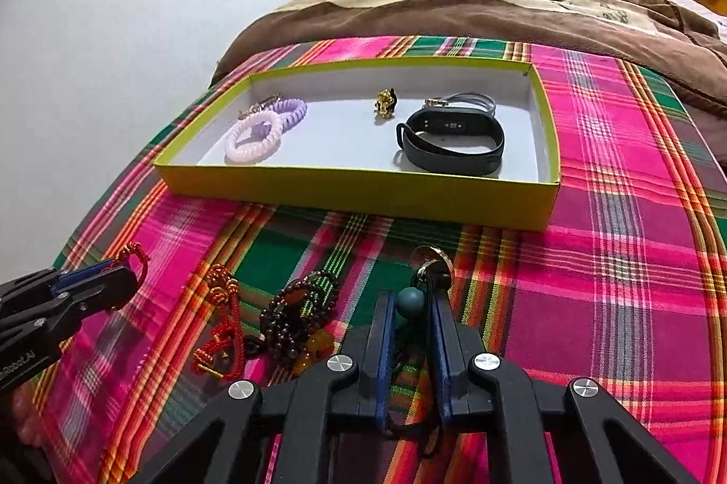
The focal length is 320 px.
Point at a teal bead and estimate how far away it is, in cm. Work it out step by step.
Position in the image: (410, 299)
Opposite edges: (410, 287), (410, 319)
Size in pixels = 319 − 287 = 32 px
True size ≈ 1.2 cm
Distance = focal length × true size ÷ size in pixels = 320 × 1.2 ÷ 32 = 12.0 cm
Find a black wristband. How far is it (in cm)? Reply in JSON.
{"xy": [436, 120], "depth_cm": 20.5}
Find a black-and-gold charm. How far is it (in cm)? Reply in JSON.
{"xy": [386, 101], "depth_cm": 23.2}
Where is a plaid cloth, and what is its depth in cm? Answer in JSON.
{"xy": [639, 290], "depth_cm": 12.6}
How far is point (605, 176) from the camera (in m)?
0.178
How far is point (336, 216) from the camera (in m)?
0.179
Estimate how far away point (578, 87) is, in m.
0.257
